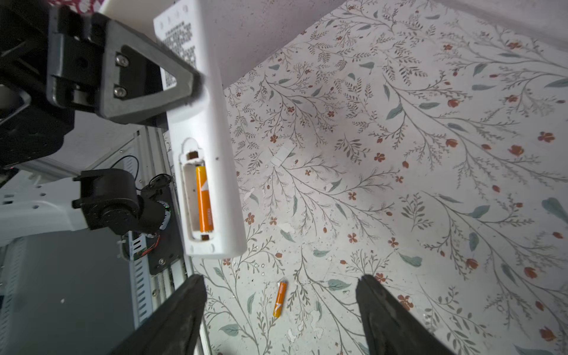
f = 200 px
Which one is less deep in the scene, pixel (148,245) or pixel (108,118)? pixel (108,118)
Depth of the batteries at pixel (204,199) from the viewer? 5.5 inches
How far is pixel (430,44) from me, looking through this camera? 15.6 inches
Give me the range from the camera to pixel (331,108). 16.2 inches
